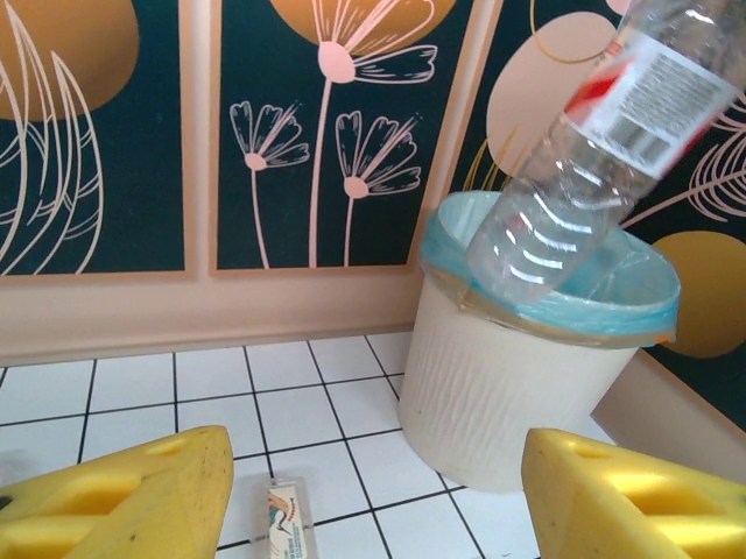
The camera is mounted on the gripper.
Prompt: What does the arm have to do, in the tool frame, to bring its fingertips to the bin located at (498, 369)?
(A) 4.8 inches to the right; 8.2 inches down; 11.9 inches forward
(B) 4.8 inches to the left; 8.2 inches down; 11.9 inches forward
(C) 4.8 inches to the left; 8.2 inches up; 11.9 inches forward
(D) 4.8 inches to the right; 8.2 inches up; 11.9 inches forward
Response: A

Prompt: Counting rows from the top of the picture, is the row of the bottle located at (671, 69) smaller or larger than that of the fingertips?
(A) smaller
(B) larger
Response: A

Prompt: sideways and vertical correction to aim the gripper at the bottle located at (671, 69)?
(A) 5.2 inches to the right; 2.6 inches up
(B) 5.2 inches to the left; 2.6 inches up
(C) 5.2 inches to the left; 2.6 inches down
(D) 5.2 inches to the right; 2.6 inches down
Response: A

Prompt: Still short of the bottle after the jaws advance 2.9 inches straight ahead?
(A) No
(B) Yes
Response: B

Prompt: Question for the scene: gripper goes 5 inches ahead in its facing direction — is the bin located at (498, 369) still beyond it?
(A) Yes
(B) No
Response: A

